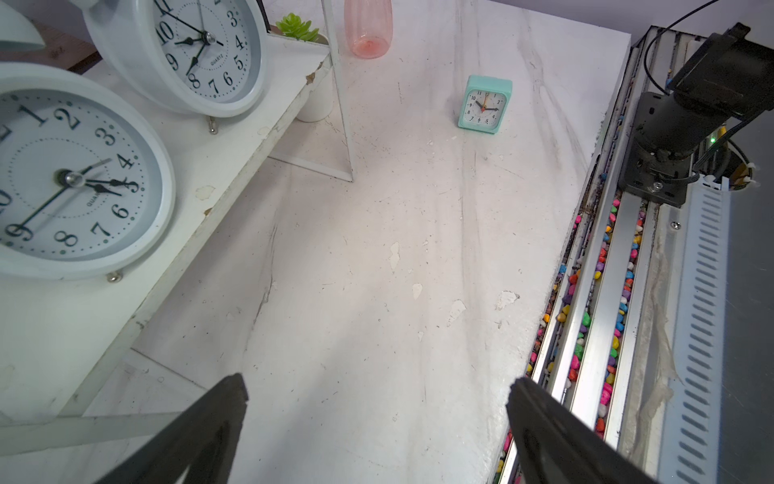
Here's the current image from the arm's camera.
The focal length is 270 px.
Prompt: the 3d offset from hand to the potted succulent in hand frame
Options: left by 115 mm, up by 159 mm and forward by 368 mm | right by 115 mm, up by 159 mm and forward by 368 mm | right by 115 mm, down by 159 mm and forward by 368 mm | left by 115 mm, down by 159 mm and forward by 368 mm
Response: left by 115 mm, up by 159 mm and forward by 368 mm

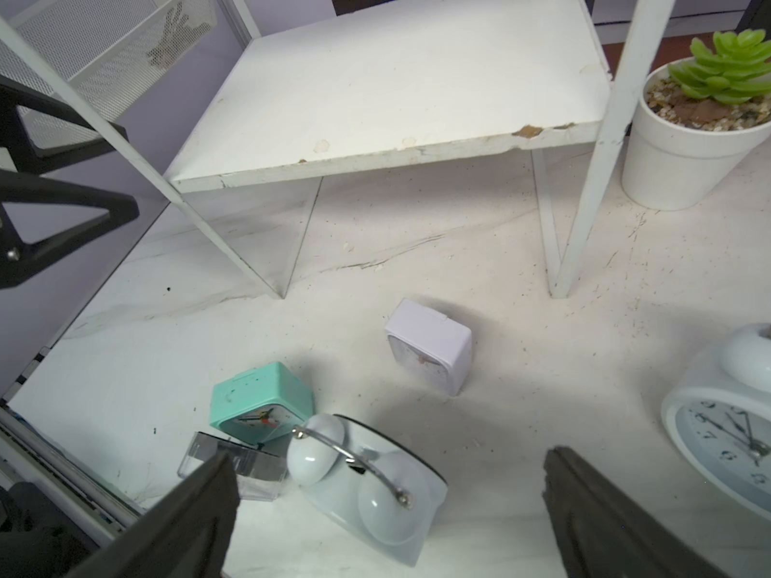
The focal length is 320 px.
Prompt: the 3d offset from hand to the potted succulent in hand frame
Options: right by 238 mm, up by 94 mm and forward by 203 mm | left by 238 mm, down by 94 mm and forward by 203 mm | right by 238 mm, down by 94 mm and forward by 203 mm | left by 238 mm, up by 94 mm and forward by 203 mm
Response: right by 238 mm, up by 94 mm and forward by 203 mm

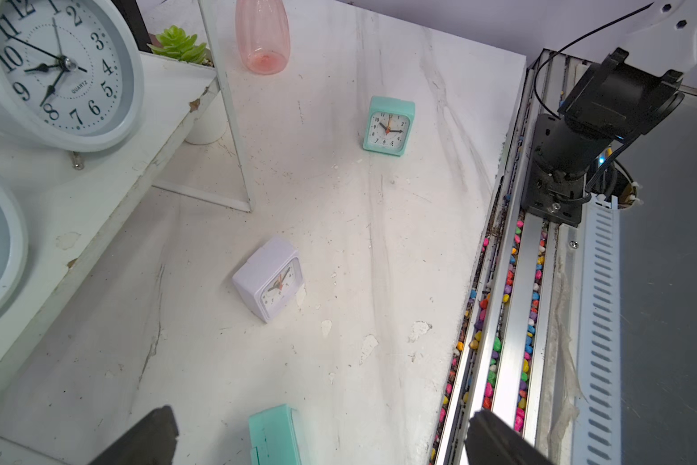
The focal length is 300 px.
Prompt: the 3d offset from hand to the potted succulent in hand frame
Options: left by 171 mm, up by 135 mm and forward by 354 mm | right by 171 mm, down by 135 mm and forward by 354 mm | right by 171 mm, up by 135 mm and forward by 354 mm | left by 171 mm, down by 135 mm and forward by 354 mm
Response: left by 171 mm, up by 135 mm and forward by 354 mm

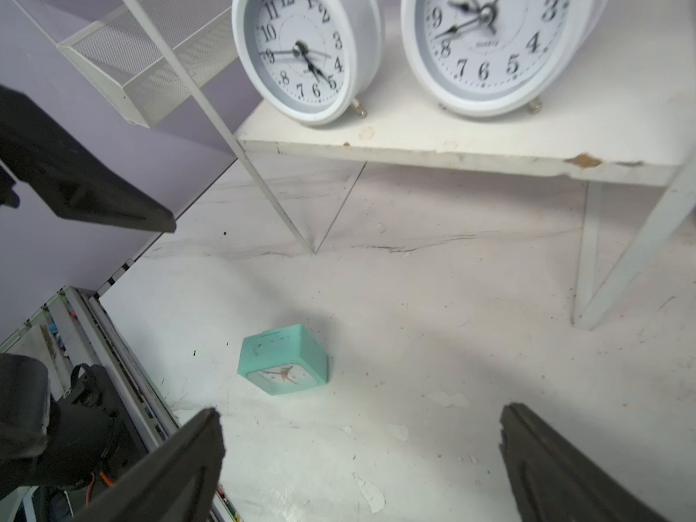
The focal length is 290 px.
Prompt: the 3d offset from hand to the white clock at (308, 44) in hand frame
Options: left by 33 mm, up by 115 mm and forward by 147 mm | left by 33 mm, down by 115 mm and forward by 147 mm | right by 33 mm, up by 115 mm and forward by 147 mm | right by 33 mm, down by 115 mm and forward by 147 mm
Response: left by 33 mm, up by 115 mm and forward by 147 mm

